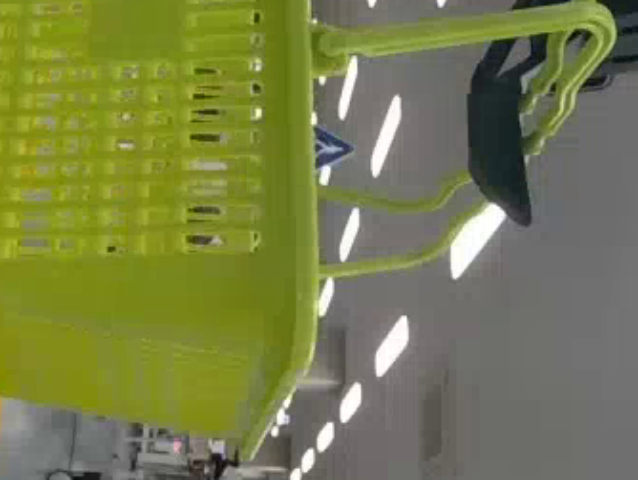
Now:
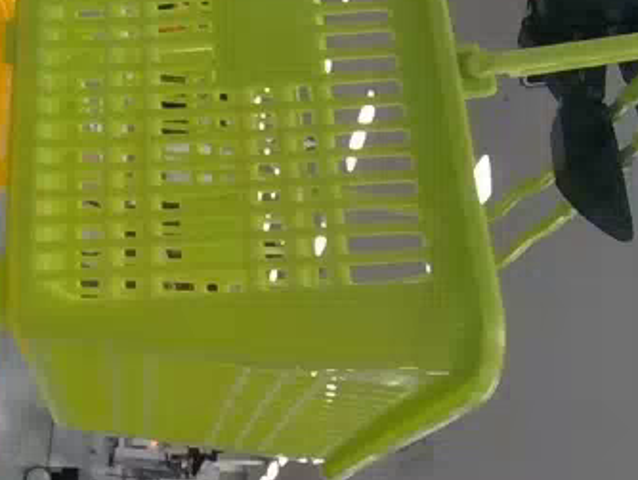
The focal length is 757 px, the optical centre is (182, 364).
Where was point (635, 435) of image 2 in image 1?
out of view
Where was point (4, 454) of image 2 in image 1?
[26, 458]
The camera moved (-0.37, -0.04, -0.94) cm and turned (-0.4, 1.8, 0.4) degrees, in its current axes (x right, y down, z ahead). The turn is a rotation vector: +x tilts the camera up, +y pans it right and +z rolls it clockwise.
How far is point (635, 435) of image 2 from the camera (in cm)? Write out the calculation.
Same point in image 1: out of view, so can't triangulate
Estimated depth ≈ 293.6 cm
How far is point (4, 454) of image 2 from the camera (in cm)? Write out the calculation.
Same point in image 1: (26, 458)
Lens distortion: small
With the camera's turn undone = (26, 458) rotated by (0.4, -1.8, -0.4) degrees = (2, 454)
Shift in x = 2 - 4 = -2 px, too small to triangulate
Estimated depth ≈ 402.1 cm
